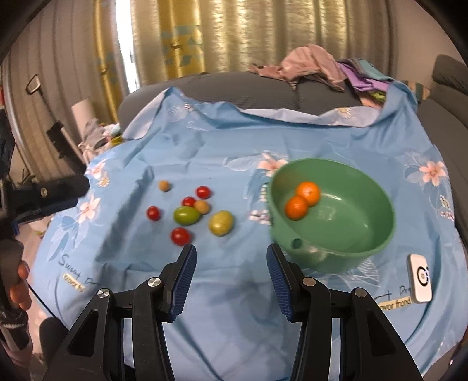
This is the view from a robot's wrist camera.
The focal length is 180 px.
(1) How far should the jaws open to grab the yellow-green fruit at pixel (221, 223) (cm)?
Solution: Approximately 4.2 cm
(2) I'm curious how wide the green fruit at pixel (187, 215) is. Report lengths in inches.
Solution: Approximately 1.3 in
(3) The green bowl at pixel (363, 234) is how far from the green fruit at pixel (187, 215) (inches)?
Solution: Approximately 11.9 in
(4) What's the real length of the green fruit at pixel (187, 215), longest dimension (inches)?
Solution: Approximately 1.9 in
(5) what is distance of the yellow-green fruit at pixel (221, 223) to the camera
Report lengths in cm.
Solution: Approximately 27.3 cm
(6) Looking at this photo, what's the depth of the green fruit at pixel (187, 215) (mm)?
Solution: Approximately 295 mm
